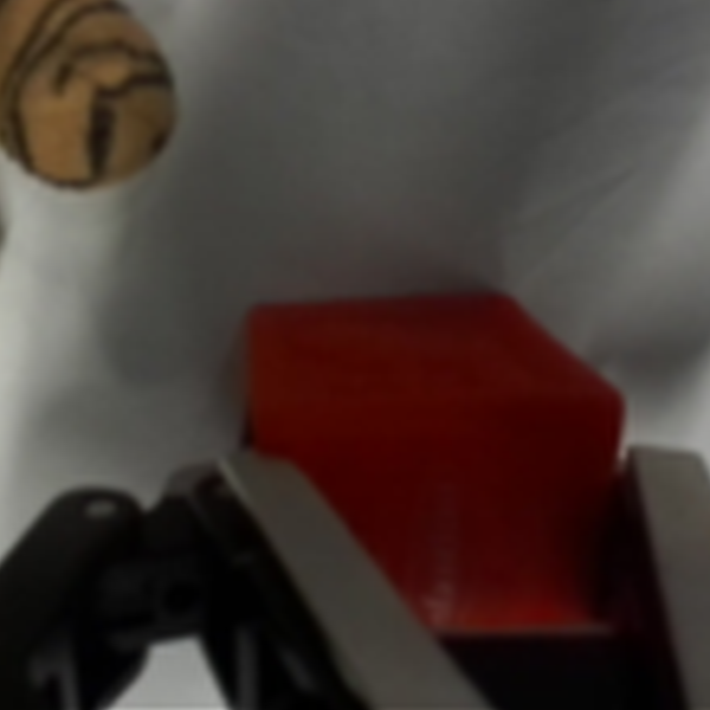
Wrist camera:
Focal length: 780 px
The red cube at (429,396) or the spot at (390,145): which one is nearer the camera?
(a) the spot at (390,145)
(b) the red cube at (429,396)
b
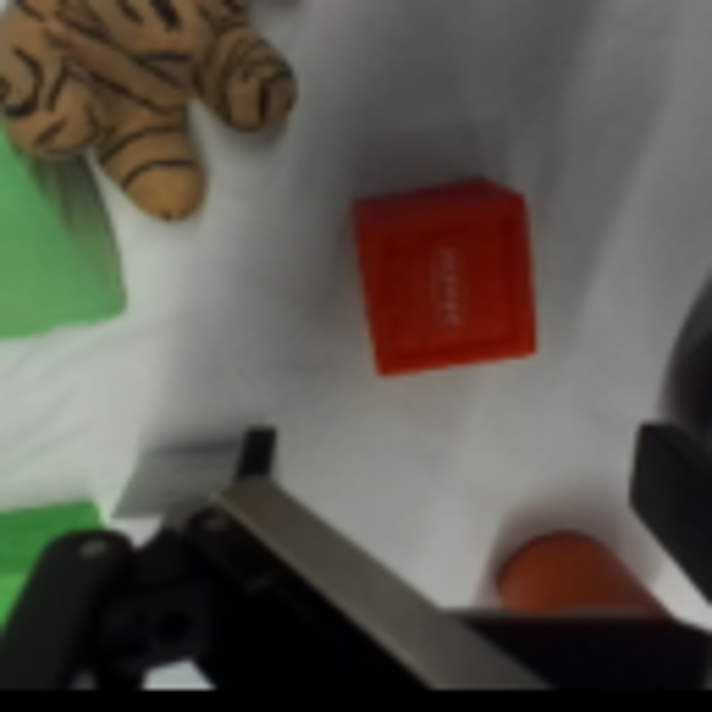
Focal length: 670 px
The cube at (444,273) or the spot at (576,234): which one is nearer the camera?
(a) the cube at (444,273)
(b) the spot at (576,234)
a
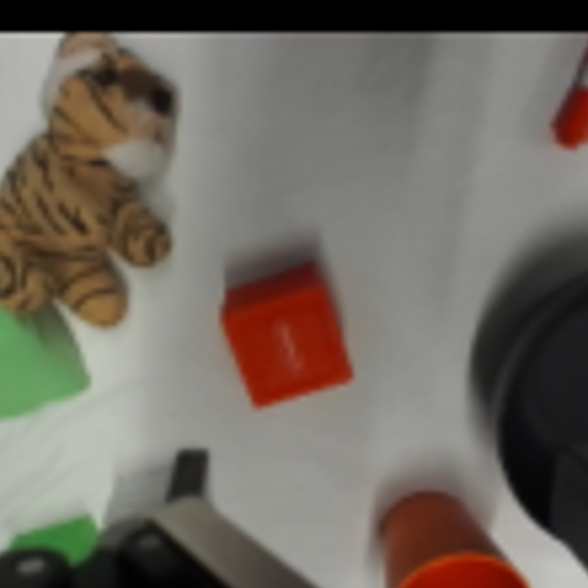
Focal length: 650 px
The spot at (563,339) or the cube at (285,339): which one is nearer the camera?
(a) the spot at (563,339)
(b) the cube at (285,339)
b
